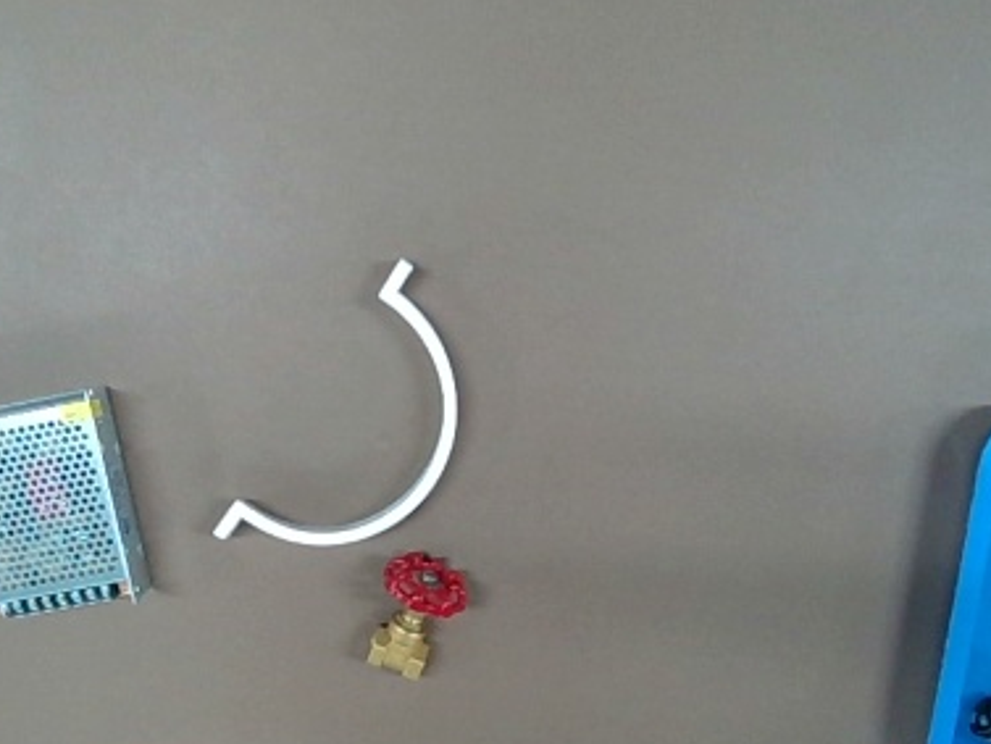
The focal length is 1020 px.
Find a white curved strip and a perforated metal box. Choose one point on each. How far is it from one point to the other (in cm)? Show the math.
White curved strip: pixel (243, 513), depth ~ 61.0 cm
Perforated metal box: pixel (40, 503), depth ~ 60.0 cm
Offset in the image plane ~ 11.9 cm
Depth offset = 61.0 - 60.0 = 1.0 cm
Straight-line distance = sqrt(offset in the image plane**2 + depth offset**2) = sqrt(11.9**2 + 1.0**2) = 11.9 cm
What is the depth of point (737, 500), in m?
0.62
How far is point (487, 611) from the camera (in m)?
0.63
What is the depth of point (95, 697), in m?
0.65
